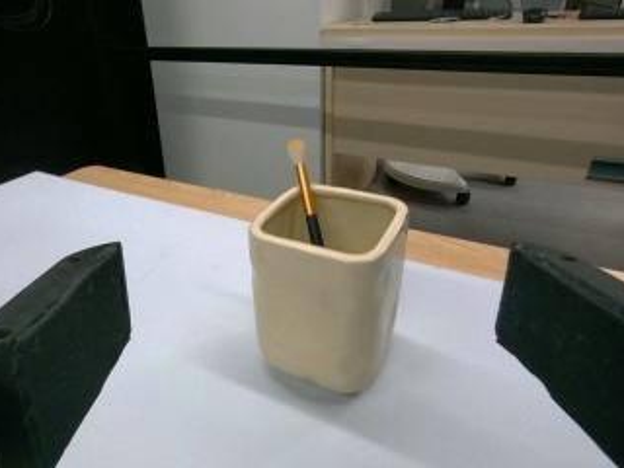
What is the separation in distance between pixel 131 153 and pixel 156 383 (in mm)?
1504

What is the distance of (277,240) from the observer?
0.229 metres

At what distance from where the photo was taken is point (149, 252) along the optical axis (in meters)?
0.423

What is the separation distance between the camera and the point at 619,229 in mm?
1731

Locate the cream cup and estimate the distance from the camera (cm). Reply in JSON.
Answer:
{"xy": [328, 287], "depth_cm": 22.6}

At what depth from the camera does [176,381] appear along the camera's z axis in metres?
0.280

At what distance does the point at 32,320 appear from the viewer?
0.197ft

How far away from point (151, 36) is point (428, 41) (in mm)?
1070

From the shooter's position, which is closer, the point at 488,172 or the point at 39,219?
the point at 39,219

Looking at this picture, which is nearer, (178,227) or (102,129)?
(178,227)

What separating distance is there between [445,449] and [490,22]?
1332 mm

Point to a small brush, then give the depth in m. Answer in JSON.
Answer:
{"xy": [305, 195], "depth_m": 0.281}

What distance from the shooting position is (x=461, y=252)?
17.85 inches

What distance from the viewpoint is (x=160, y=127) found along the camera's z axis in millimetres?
1846

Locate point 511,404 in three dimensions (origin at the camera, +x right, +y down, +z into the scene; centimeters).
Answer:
(12.1, 10.4, 26.9)

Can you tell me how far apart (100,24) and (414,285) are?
1.485m

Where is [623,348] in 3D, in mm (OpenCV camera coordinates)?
(49, 18, 70)

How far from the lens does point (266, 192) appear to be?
1744mm

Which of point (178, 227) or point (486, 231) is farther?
point (486, 231)
